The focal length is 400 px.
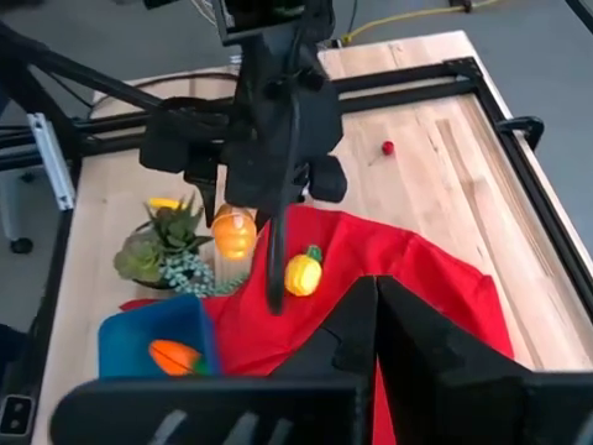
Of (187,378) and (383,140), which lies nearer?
(187,378)

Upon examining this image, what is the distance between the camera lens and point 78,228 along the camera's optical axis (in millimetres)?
678

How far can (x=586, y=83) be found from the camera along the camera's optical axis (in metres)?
1.842

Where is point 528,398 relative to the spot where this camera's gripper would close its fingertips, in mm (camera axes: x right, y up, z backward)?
(-2, 3, 74)

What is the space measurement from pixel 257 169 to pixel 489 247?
1.342ft

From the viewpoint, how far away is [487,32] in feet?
6.998

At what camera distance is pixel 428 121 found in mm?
705

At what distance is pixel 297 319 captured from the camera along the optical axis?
0.547 m

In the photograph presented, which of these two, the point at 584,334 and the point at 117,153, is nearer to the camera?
the point at 584,334

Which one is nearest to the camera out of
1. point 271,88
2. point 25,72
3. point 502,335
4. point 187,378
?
point 187,378

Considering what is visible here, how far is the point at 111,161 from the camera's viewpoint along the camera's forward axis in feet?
2.442

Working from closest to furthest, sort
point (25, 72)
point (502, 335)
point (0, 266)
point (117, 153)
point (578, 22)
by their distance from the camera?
point (502, 335) < point (25, 72) < point (117, 153) < point (0, 266) < point (578, 22)

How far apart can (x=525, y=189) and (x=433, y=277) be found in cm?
22.7

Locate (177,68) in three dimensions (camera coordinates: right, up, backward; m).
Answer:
(-0.611, 0.797, -2.144)

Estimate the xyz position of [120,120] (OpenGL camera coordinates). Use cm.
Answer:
(-31.9, 18.7, -76.8)

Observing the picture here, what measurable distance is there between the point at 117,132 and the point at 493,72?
1899mm

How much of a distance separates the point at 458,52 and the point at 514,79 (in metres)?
1.433

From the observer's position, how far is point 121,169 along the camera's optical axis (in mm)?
731

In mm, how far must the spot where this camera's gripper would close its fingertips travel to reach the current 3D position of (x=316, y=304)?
456

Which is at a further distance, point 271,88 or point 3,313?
point 3,313

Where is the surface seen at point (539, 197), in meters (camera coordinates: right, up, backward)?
(0.378, 0.040, -0.584)

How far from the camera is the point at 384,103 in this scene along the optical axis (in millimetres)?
732

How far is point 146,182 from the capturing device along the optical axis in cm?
71.0

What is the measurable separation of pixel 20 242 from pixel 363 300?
191.3 cm

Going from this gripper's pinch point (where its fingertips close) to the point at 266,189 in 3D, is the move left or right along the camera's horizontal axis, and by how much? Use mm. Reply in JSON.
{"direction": "left", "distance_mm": 46}

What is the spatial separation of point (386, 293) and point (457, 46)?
2.811 feet

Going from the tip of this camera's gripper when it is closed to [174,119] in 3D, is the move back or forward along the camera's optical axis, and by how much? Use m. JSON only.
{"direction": "forward", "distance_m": 0.271}
